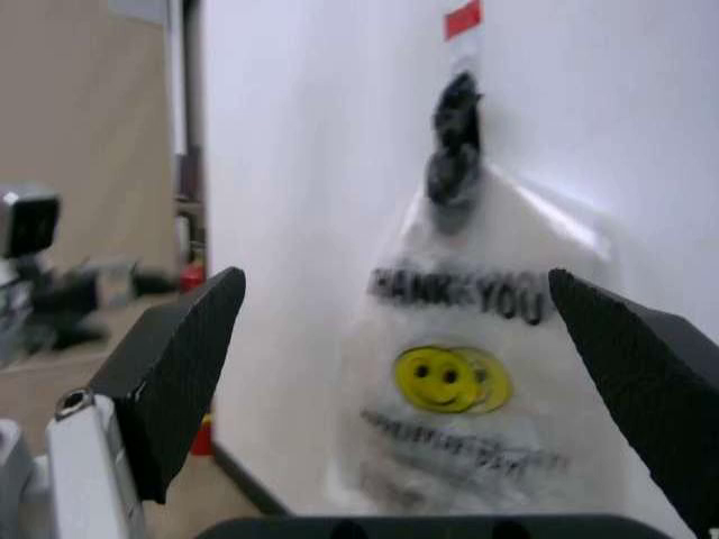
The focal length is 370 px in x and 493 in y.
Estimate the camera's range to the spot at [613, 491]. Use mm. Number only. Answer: 339
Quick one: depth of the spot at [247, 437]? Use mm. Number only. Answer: 873
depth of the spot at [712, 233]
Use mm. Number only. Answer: 299
